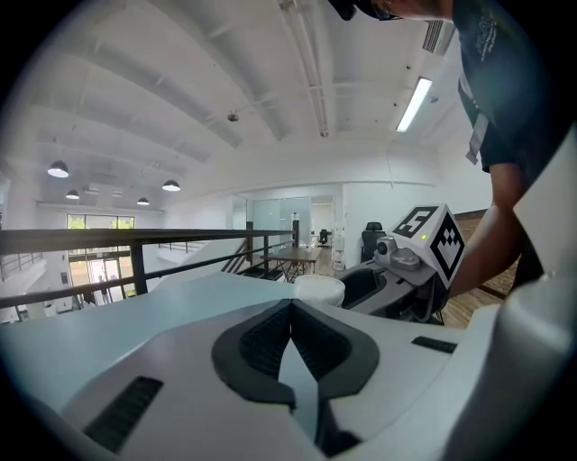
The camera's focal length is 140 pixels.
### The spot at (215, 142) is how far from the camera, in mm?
3377 millimetres

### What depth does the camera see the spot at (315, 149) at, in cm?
304.2 centimetres

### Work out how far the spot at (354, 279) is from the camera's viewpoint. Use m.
0.170 metres

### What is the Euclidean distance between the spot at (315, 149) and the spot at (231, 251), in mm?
3224 millimetres

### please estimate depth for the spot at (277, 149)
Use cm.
336.9 centimetres

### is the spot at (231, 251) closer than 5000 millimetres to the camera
yes

